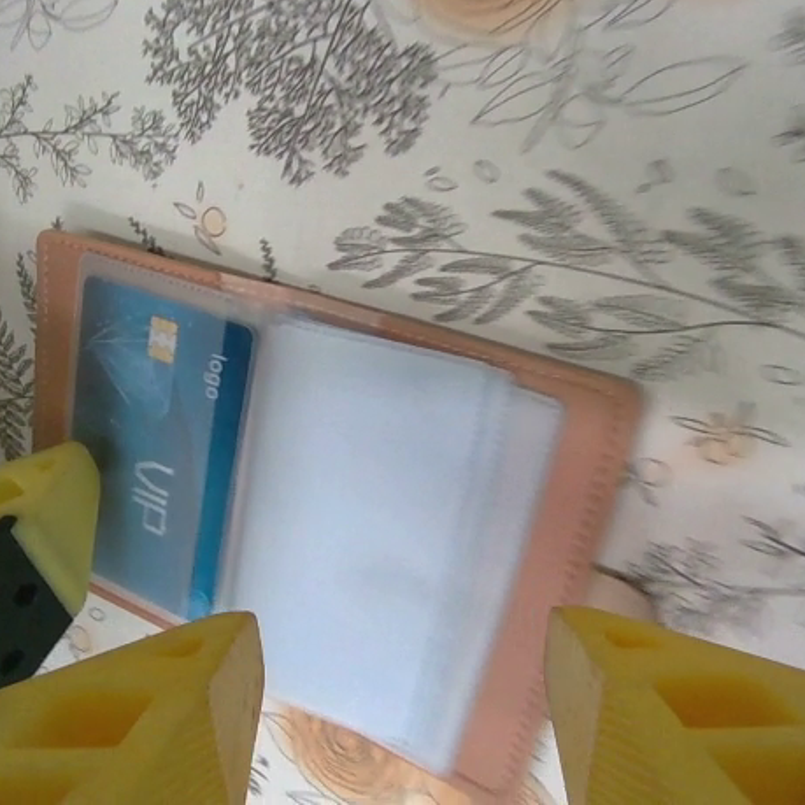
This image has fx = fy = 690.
### which direction does the brown cover seen at (604, 402) need to be dragged to reach the blue credit card, right or left?
Left

### Is the gripper to the left or right of the card holder seen at (525, 516) in the image?
Left

### Up or down in the image: which way must the blue credit card move to reach the card holder seen at (525, 516)?
Down

